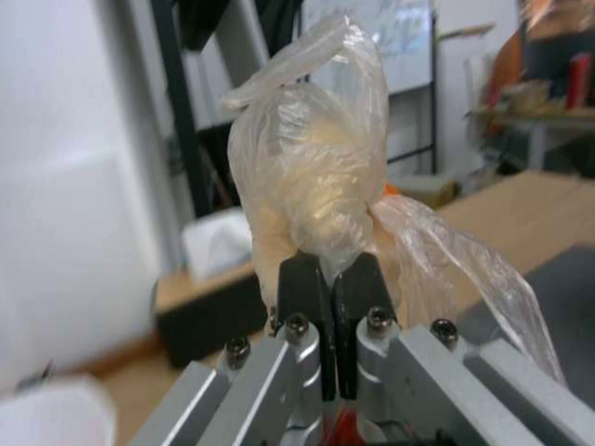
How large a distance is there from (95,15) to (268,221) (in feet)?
1.328

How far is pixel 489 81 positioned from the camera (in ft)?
6.752

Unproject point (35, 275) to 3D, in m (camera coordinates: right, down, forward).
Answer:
(-0.348, 0.052, 0.401)

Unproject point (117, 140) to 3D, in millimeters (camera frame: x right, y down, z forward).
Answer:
(-255, -87, 431)

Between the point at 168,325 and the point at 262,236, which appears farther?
the point at 168,325

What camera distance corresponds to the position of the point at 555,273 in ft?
1.451

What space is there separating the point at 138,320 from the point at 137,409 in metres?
0.108

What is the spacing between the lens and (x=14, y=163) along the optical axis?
39.1 cm

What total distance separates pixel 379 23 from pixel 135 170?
2476 mm

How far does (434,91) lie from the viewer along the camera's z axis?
2873 millimetres

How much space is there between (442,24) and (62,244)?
10.227 feet

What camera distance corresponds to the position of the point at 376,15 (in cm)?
241.5

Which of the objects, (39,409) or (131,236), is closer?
(39,409)

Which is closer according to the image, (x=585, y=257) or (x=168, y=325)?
(x=168, y=325)

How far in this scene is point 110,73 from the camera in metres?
0.414

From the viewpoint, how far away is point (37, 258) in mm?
398

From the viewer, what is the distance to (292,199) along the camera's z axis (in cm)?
14.0

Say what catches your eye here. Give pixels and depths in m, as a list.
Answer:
- bag (310,180): 0.139 m
